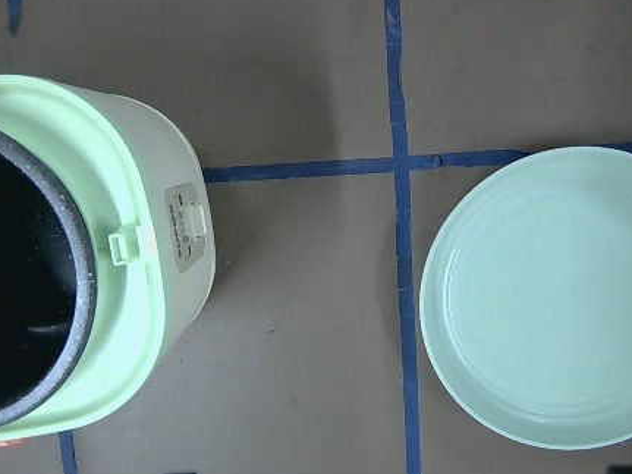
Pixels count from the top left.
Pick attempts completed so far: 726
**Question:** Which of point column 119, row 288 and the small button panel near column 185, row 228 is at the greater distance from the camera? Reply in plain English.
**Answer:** Looking at point column 119, row 288 and the small button panel near column 185, row 228, the one further back is the small button panel near column 185, row 228.

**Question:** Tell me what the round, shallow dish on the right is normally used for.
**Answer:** It is normally used for serving or holding food.

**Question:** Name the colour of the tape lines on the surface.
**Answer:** Blue

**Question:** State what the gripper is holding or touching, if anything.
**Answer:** Nothing

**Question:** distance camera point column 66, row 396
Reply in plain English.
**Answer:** The picture puts point column 66, row 396 at a depth of 12.6 in.

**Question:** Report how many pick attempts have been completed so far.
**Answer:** So far, 726 pick attempts have been completed.

